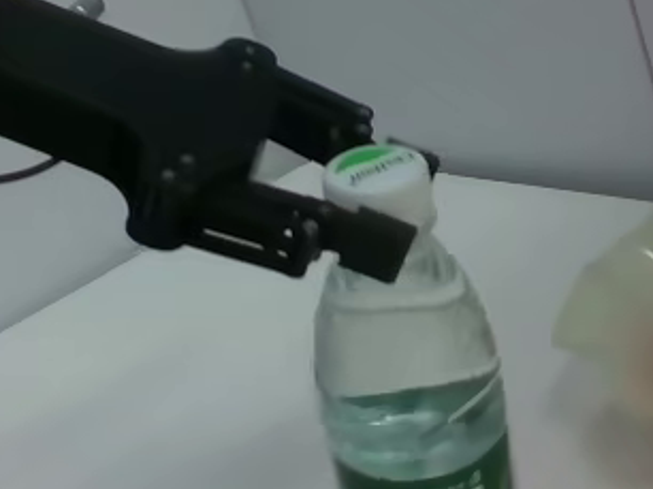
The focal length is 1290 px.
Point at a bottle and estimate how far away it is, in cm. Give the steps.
Position in the image: (406, 359)
Opposite edges: (323, 414), (503, 389)
Size in the image = √((503 − 323)² + (414 − 389)²) = 182 px
Physical size ≈ 5.9 cm
Depth = focal length × physical size ÷ size in the image = 1290 × 5.9 ÷ 182 = 41.8 cm
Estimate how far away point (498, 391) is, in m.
0.420
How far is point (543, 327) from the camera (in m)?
0.645
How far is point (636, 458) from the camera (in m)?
0.517
